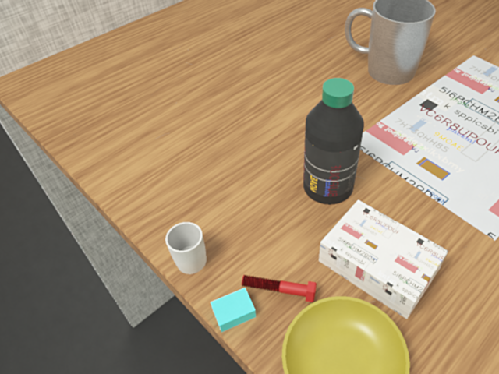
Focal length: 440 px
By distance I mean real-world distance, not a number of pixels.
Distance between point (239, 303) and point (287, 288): 47 mm
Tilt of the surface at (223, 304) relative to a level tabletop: 0 degrees
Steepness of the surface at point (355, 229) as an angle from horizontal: 0 degrees
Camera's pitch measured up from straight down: 41 degrees
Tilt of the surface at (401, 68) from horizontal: 85 degrees
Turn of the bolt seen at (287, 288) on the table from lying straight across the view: 14 degrees
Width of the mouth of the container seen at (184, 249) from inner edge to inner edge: 32 mm
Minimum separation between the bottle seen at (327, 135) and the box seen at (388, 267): 28 mm
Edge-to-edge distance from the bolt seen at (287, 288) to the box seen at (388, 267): 26 mm
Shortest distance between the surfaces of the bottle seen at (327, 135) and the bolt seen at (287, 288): 106 mm
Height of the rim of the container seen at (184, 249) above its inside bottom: 38 mm
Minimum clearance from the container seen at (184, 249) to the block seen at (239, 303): 44 mm
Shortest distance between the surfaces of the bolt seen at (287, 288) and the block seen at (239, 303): 4 mm
